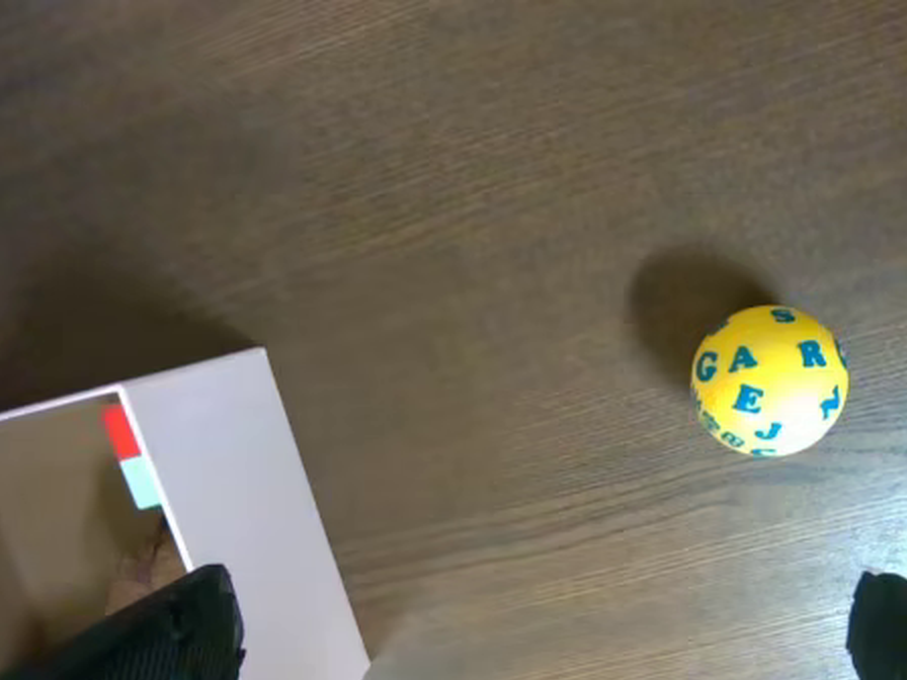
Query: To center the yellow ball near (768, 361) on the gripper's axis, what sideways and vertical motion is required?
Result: You'd move 8.5 centimetres to the right and 3.8 centimetres down.
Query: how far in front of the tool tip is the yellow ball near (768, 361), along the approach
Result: I'd say 16.8 centimetres.
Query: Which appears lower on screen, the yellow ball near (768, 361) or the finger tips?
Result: The finger tips are lower in the image.
